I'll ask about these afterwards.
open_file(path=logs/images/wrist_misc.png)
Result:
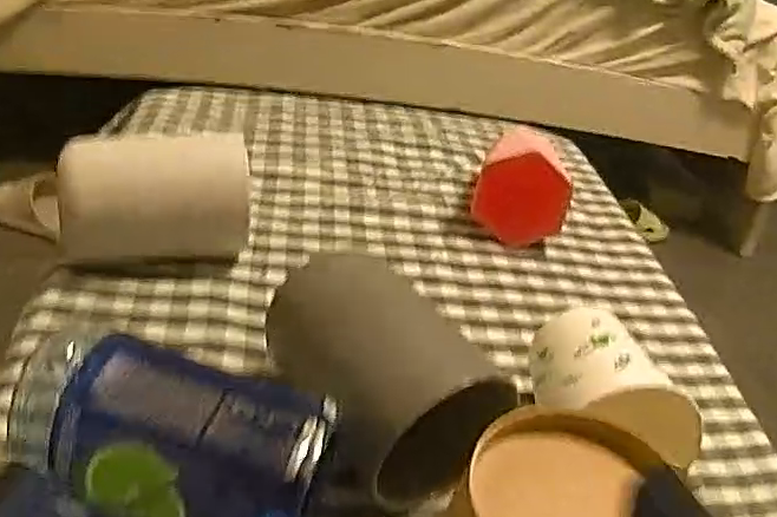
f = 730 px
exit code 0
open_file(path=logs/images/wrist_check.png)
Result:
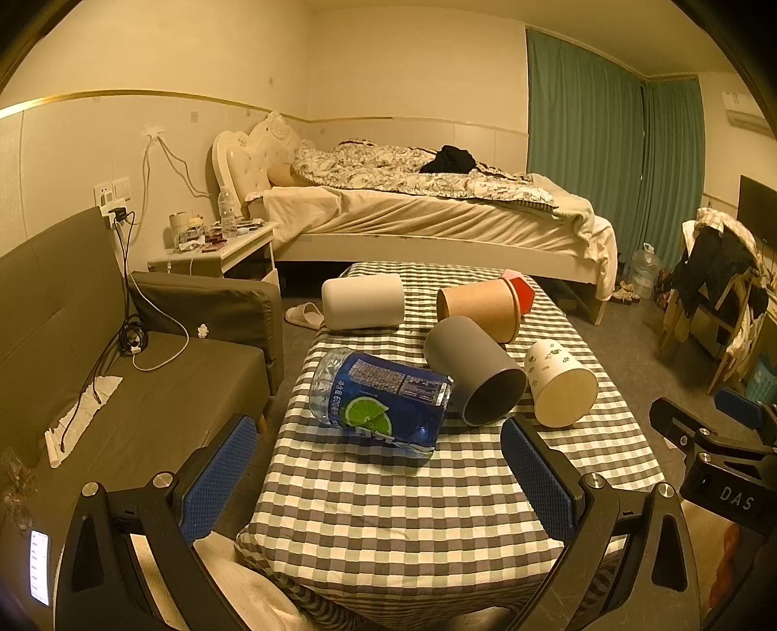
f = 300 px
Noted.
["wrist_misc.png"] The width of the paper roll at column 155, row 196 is 7.0 cm.
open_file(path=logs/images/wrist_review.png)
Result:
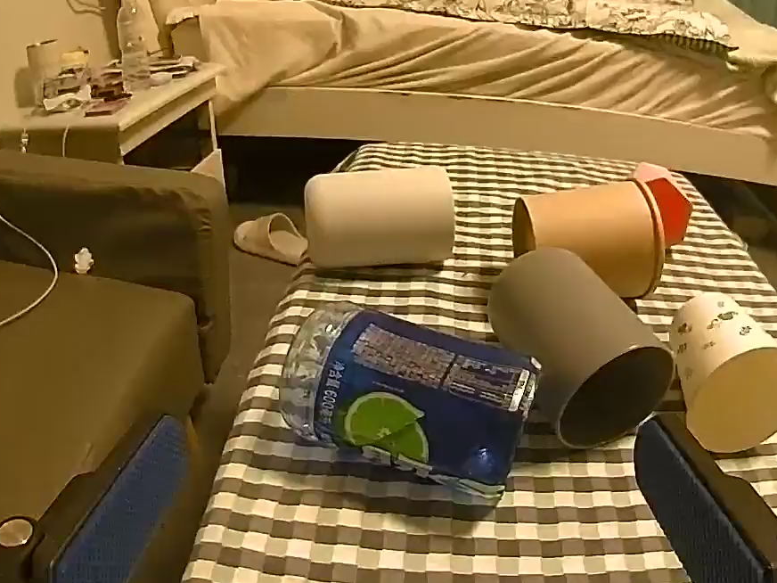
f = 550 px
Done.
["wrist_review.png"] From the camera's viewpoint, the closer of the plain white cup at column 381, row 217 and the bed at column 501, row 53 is the plain white cup.
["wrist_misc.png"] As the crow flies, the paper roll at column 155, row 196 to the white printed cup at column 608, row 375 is 23.7 cm.
